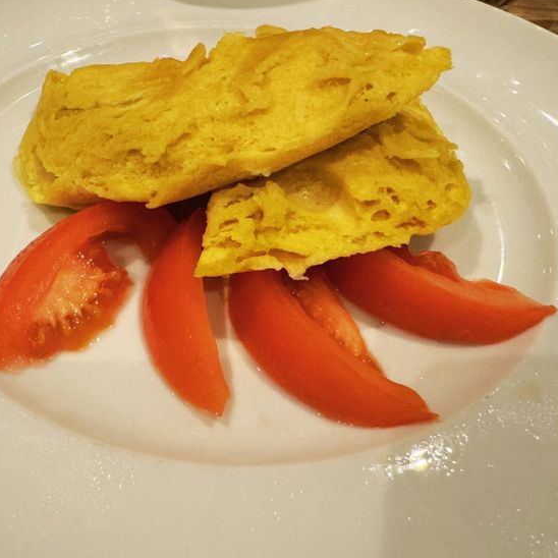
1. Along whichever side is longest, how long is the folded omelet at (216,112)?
0.126 metres
